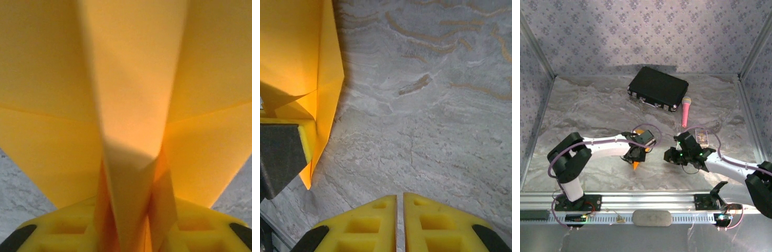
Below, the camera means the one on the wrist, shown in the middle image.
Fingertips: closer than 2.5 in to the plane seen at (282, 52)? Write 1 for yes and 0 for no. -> 0
